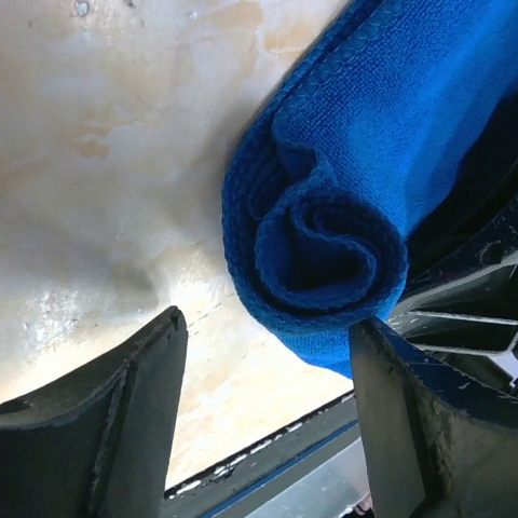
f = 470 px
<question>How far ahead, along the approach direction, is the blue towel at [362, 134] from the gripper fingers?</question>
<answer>4.0 cm</answer>
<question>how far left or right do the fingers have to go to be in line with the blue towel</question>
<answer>right: 2.9 cm</answer>
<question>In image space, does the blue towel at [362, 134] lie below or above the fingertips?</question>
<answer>above</answer>
